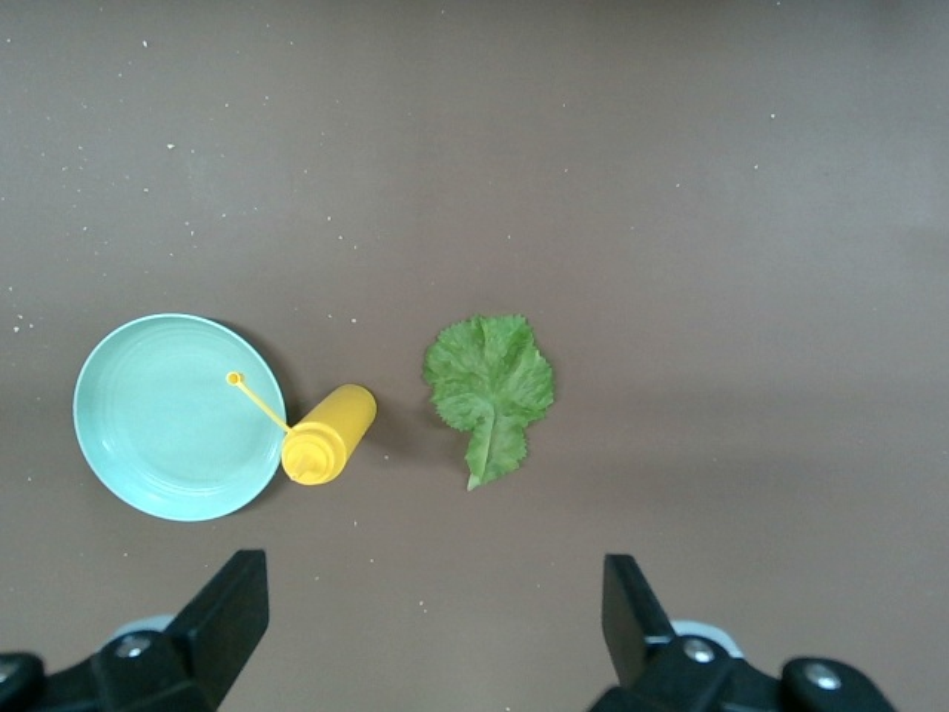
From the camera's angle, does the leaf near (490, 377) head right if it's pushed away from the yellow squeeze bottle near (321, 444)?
Yes
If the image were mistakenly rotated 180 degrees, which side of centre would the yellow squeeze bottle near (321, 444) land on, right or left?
Right
